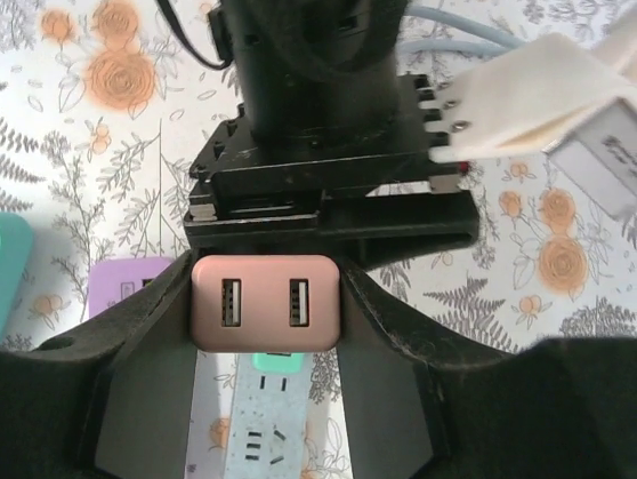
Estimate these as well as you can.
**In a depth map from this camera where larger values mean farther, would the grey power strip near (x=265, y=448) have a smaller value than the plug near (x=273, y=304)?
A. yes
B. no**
B

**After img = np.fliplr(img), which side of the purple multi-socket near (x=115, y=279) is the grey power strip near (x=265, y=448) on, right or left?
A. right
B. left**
B

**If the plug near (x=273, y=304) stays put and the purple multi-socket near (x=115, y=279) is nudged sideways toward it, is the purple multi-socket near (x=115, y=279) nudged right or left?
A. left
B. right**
B

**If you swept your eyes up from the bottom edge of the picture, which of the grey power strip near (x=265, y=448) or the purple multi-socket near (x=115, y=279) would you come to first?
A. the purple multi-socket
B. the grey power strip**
B

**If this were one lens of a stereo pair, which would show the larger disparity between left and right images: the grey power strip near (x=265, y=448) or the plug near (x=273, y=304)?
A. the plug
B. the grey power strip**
A

